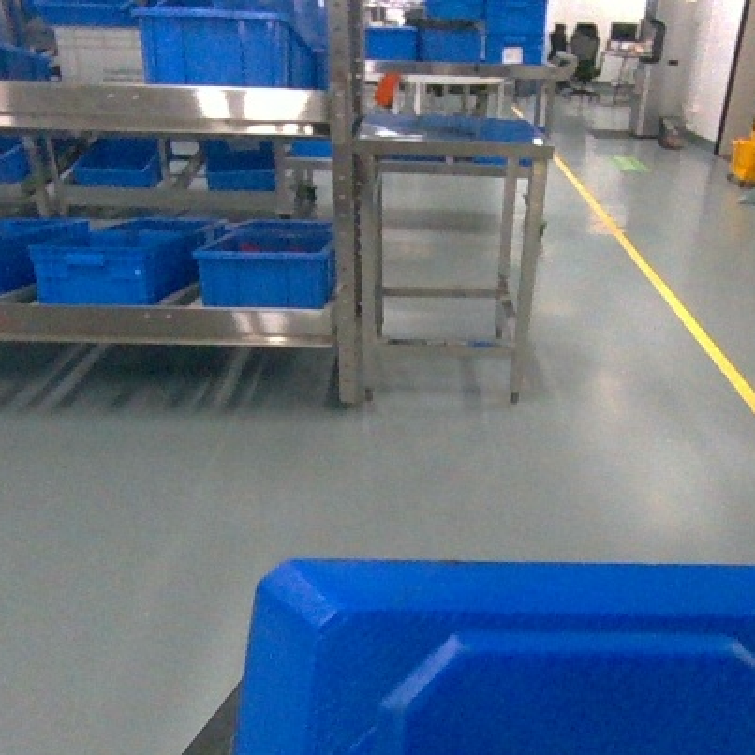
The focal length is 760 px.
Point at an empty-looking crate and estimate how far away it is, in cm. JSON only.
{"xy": [266, 263], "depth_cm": 202.0}
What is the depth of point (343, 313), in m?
2.19
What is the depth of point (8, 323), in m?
2.03
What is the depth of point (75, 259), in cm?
202.1
